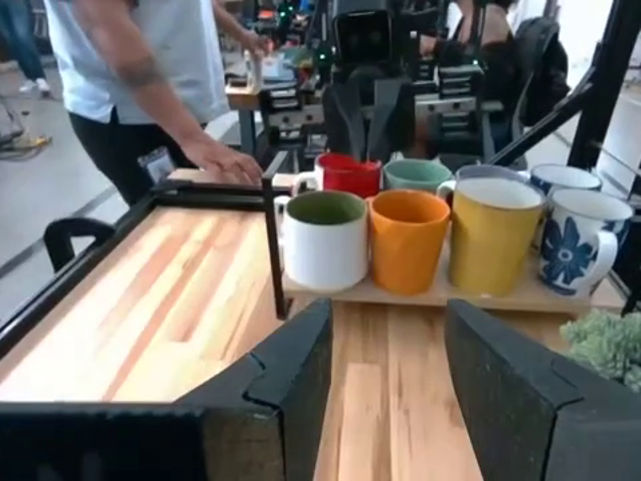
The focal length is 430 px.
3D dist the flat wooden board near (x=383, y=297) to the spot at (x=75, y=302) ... 389 mm
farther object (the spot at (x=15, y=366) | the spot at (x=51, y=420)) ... the spot at (x=15, y=366)
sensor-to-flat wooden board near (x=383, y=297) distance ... 499 mm
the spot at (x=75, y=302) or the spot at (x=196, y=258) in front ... the spot at (x=75, y=302)
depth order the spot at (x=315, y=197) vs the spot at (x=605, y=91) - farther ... the spot at (x=605, y=91)
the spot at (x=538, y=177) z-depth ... 513 mm
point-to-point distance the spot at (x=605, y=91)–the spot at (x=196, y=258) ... 653 mm
